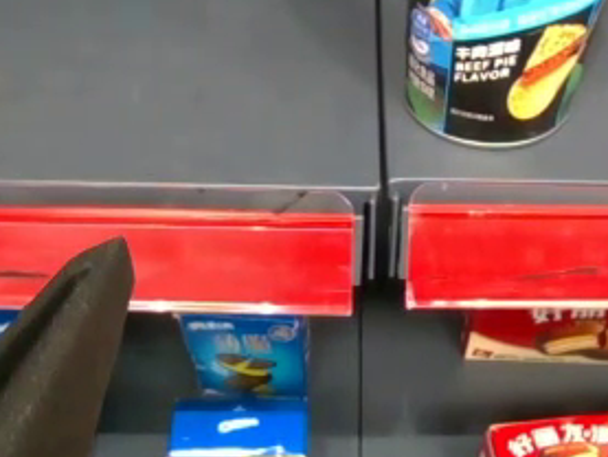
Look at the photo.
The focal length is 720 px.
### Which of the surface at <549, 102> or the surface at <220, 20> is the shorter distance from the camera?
The surface at <549, 102>

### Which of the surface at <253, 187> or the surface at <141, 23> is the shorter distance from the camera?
The surface at <253, 187>

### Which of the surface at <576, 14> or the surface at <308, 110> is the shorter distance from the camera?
The surface at <576, 14>

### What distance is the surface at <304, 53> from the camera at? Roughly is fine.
12 inches

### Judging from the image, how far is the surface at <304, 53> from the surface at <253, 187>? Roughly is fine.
3 inches

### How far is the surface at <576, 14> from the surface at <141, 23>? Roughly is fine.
7 inches

